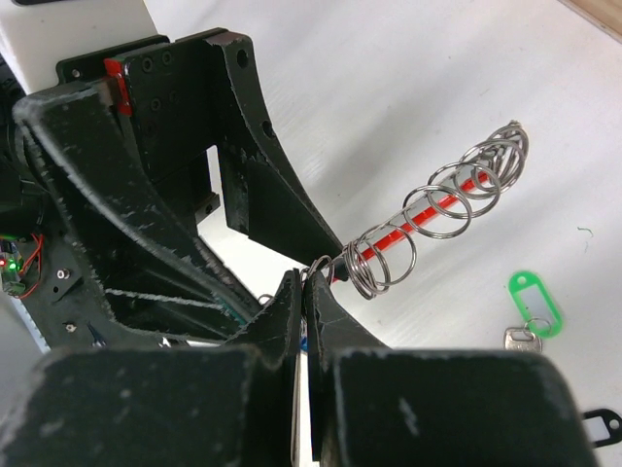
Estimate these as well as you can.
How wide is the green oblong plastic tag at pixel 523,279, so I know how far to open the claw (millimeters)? 24
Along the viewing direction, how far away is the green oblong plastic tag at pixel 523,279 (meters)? 0.272
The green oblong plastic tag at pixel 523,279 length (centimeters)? 4.9
